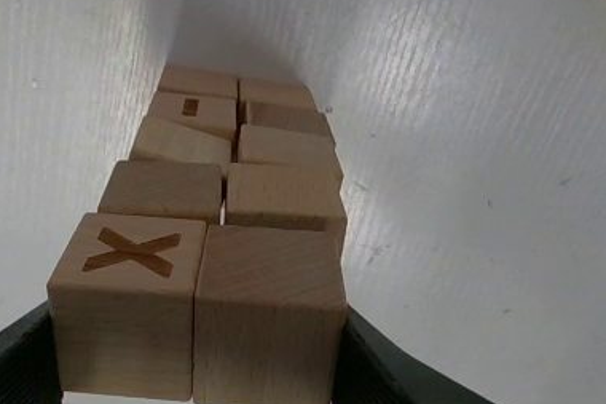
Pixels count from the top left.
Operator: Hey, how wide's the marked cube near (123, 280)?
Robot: 2.9 centimeters
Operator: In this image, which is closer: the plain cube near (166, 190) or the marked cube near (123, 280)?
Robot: the marked cube
